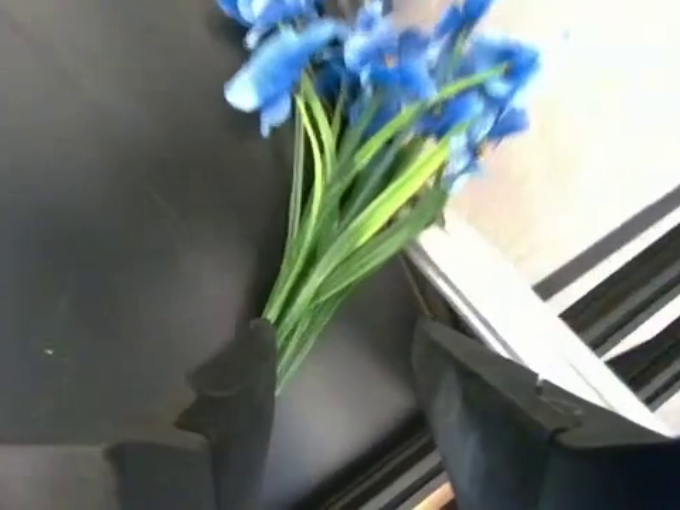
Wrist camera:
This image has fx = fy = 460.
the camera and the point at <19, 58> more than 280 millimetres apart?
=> no
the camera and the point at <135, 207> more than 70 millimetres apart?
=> yes
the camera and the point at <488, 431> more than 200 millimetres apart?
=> no
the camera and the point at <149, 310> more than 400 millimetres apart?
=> no
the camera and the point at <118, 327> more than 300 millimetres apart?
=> no
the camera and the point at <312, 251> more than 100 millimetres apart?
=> yes
